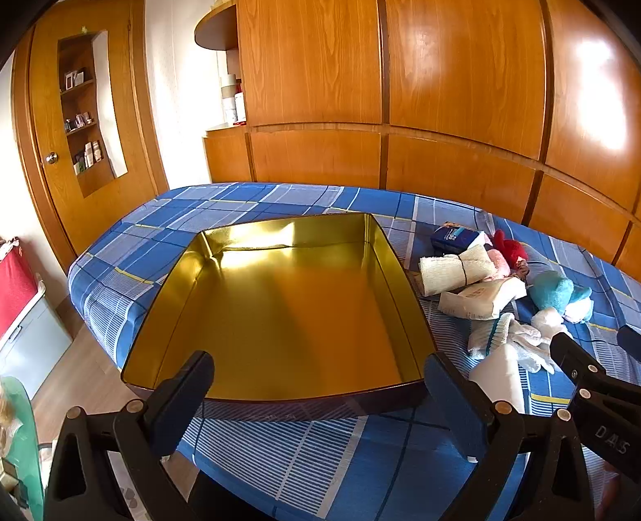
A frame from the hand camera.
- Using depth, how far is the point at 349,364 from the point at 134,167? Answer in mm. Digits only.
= 1894
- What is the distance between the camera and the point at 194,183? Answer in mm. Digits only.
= 1546
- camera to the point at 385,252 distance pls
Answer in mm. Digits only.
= 305
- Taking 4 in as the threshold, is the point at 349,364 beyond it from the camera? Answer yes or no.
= Yes.
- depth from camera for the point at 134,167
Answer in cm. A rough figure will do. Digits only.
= 133
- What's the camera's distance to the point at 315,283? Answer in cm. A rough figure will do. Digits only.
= 32
